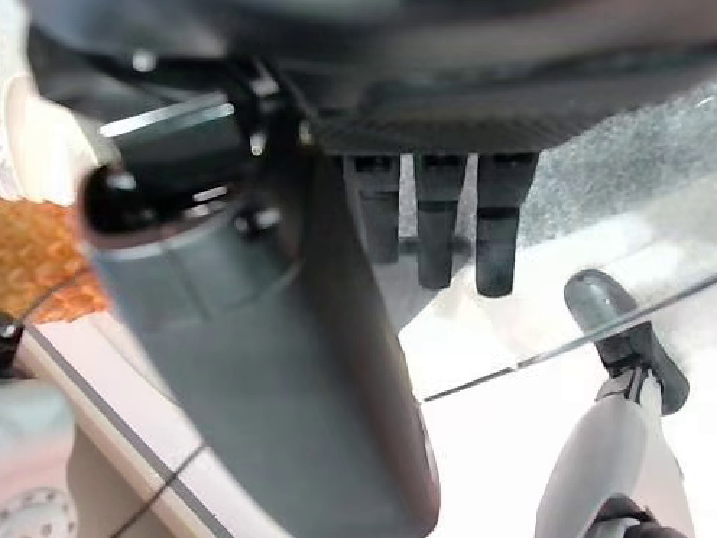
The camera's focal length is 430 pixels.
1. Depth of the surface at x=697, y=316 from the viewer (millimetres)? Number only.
487
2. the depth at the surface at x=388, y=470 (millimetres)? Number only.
71
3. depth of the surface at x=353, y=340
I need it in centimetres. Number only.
6.0
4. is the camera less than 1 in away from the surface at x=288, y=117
No.
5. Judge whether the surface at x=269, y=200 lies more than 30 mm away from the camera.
Yes.
